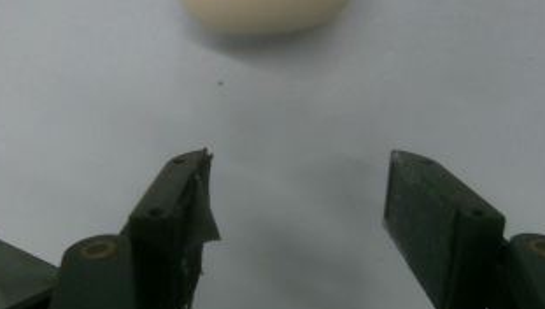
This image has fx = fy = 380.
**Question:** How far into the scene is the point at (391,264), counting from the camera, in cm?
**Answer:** Its depth is about 14.2 cm.

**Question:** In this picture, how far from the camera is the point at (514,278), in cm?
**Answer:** About 6.4 cm from the camera.

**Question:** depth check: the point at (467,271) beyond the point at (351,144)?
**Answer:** no

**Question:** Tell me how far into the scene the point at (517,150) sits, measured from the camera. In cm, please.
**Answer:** It's roughly 13.0 cm from the lens.

